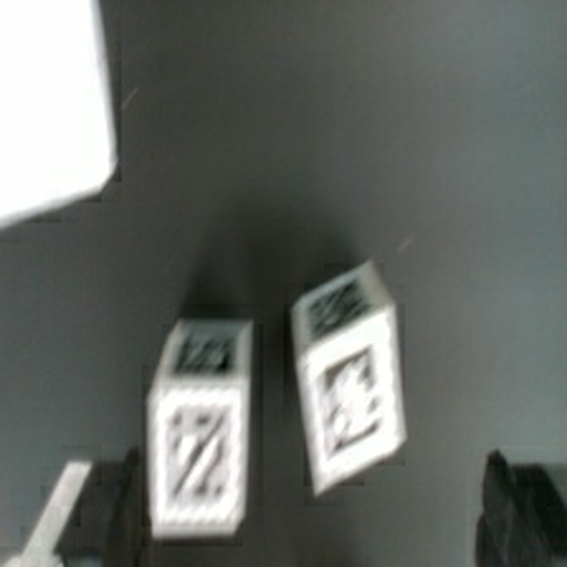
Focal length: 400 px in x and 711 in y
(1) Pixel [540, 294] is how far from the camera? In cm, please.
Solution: 17.5cm.
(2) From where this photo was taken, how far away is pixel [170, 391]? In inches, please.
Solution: 5.4in.
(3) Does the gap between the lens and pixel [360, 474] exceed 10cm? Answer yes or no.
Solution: Yes.
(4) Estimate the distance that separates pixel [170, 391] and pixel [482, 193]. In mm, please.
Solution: 130mm.
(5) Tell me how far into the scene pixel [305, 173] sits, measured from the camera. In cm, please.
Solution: 15.8cm.
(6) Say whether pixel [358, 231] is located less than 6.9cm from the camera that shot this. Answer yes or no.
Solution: No.
